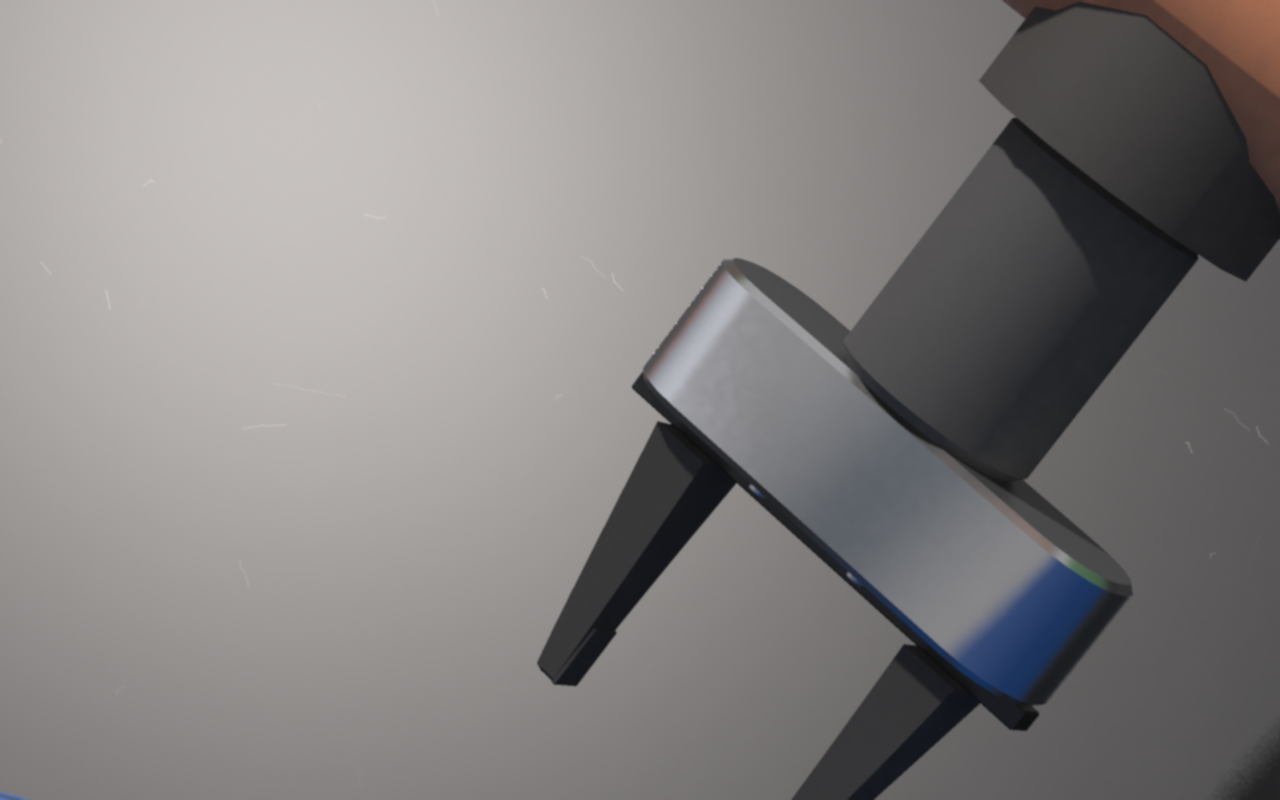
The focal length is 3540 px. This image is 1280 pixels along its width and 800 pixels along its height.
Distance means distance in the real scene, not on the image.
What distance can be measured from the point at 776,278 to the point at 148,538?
0.270m

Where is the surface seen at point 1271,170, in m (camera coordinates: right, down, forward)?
(0.144, -0.052, 0.809)

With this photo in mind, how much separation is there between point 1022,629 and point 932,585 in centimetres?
2.4

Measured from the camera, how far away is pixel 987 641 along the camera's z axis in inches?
32.65

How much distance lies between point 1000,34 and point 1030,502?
13.03 inches

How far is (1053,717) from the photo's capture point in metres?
1.056

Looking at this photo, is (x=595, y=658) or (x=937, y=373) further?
(x=595, y=658)

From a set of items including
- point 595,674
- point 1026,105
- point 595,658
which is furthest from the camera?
point 595,674

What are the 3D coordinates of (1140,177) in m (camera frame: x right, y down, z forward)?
(0.115, -0.051, 0.810)

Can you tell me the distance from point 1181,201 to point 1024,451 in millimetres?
75

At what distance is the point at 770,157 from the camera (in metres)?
1.133

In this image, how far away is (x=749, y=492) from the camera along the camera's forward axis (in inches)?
34.63

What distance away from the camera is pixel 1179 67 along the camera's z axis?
80.6 centimetres

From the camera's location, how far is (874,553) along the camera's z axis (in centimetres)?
84.3

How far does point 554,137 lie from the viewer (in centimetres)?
113.7

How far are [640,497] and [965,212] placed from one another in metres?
0.113

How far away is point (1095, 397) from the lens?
1.099 meters

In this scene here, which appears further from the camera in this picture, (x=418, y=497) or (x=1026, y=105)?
(x=418, y=497)

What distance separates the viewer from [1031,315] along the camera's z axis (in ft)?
2.725

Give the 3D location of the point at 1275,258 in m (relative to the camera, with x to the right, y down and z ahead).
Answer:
(0.201, -0.045, 1.118)

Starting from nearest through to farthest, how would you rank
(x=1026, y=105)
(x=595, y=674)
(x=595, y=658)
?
1. (x=1026, y=105)
2. (x=595, y=658)
3. (x=595, y=674)

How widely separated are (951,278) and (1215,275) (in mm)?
299
